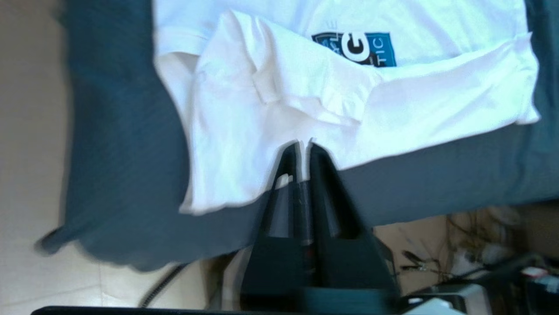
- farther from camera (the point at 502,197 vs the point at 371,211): the point at 502,197
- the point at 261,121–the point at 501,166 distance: 47.1cm
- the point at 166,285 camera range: 83.8cm
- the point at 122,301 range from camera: 80.9cm
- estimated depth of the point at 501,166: 50.5cm
